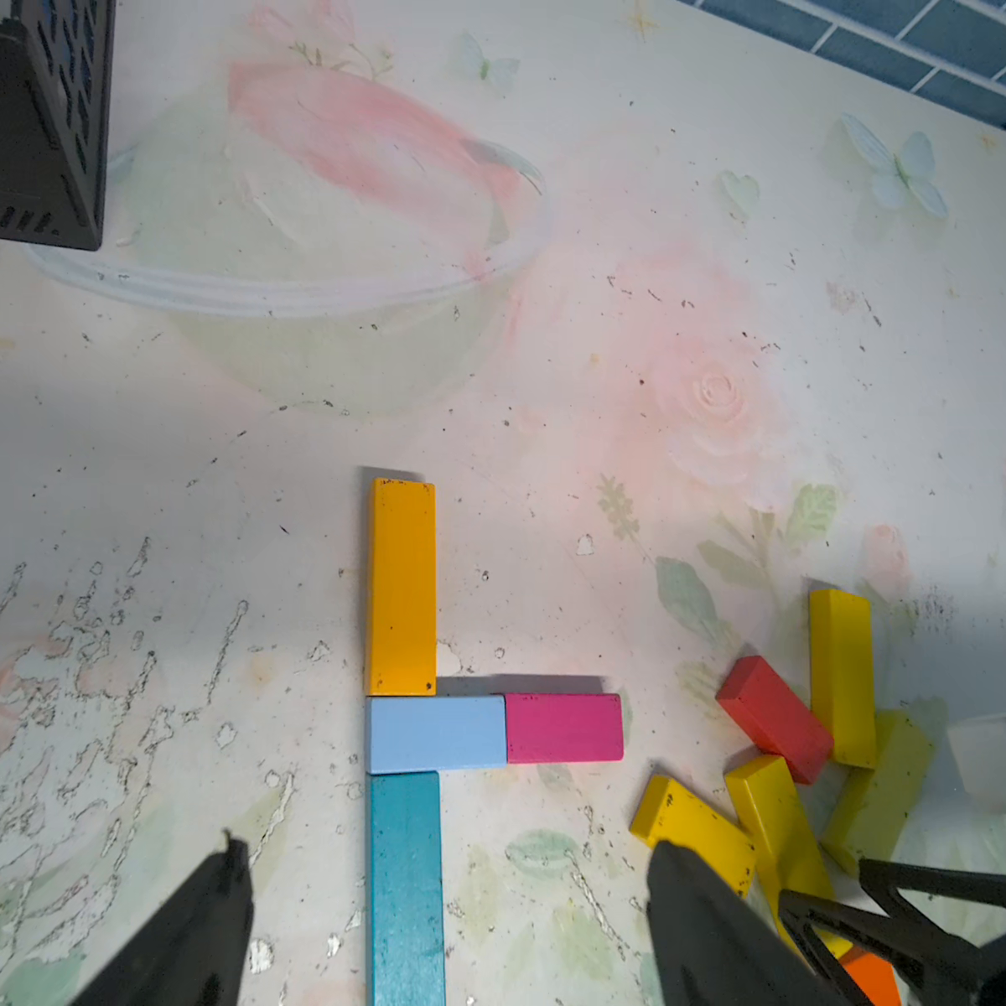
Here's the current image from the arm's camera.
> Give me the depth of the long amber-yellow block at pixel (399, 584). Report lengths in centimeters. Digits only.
24.5
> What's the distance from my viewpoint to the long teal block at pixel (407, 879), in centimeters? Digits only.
22.4
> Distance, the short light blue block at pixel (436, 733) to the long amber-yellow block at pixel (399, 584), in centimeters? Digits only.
6.1
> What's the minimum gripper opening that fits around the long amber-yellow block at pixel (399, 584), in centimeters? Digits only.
2.9
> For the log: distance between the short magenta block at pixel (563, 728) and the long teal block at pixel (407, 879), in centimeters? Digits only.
8.7
